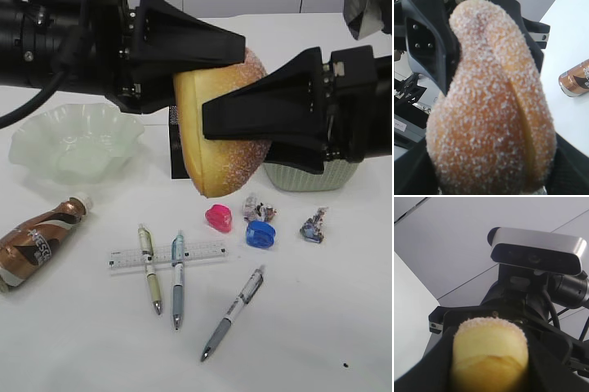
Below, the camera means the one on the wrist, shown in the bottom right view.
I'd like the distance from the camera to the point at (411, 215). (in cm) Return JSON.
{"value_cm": 75.2}
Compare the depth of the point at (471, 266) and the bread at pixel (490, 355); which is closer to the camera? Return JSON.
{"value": "bread at pixel (490, 355)"}
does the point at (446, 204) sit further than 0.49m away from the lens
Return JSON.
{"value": true}
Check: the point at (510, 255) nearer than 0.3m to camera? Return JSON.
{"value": true}
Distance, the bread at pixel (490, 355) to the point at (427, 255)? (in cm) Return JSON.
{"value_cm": 81.3}
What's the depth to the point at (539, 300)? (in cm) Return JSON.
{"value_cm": 22.5}
